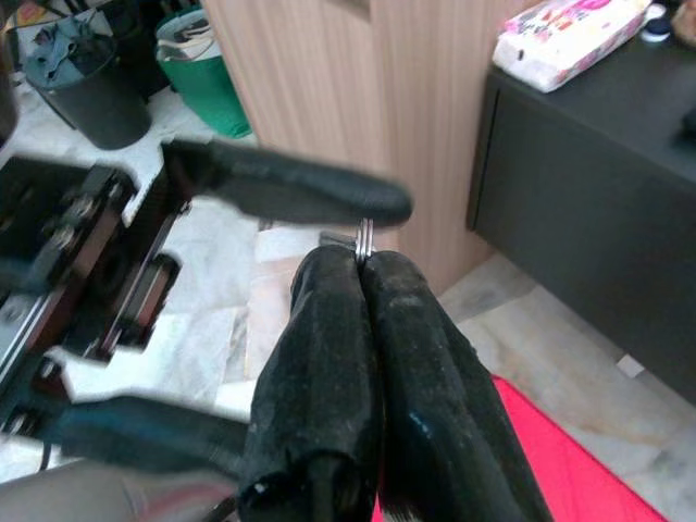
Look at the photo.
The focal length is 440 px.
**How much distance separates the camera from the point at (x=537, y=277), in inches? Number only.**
30.4

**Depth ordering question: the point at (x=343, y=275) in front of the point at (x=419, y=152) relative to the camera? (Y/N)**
Y

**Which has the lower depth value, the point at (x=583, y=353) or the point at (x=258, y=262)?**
point at (x=583, y=353)

